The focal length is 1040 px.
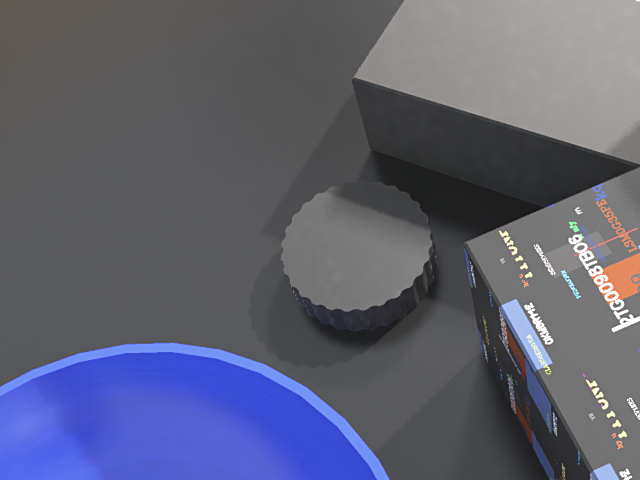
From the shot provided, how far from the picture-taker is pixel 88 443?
1.104 feet

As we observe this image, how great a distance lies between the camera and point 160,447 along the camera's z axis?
0.335m

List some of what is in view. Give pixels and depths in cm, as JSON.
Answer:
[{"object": "cap", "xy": [359, 255], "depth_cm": 36.0}]

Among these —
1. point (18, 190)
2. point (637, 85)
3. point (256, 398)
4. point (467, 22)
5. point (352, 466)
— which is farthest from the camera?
point (18, 190)

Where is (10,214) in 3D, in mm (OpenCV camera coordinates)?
(-126, -10, 422)

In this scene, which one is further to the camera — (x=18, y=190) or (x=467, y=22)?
(x=18, y=190)

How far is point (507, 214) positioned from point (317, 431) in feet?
0.384

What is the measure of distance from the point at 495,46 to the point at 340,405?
135 millimetres

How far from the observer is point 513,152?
353 millimetres

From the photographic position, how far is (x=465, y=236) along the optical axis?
37.3 centimetres

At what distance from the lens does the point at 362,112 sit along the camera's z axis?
1.253 ft

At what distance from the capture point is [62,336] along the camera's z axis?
1.264 ft

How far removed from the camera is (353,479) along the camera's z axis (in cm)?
29.8

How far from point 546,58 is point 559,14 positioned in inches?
0.81

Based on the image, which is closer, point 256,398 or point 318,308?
point 256,398

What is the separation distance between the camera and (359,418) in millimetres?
344

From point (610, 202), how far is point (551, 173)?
0.213 ft

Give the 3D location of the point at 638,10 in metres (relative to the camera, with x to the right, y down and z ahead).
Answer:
(0.110, -0.079, 0.357)
